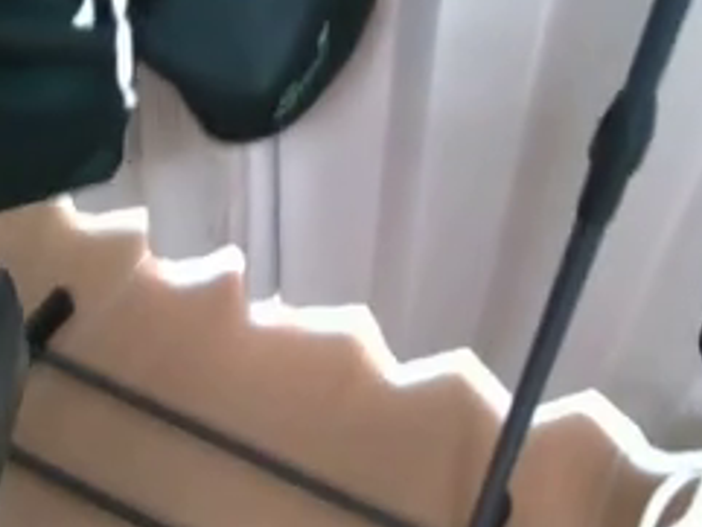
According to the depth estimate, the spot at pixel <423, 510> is 1.34 meters from the camera.
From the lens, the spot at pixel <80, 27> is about 0.68 meters away.
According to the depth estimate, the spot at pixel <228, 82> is 0.84 meters from the camera.
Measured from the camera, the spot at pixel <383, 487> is 1.36 meters away.
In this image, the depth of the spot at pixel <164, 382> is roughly 1.46 meters.
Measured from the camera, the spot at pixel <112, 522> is 1.29 meters away.
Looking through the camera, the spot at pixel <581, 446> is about 1.45 meters away.
